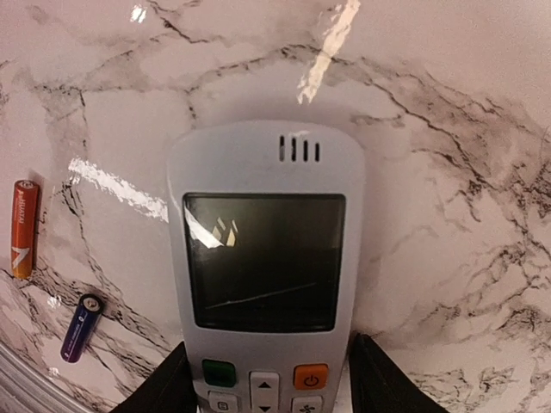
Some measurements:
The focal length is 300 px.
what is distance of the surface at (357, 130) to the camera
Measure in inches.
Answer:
3.1 in
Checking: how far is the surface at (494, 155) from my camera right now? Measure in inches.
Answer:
3.0 in
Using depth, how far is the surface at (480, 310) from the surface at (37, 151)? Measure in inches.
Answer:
7.1 in
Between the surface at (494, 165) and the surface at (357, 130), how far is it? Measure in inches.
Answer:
1.9 in
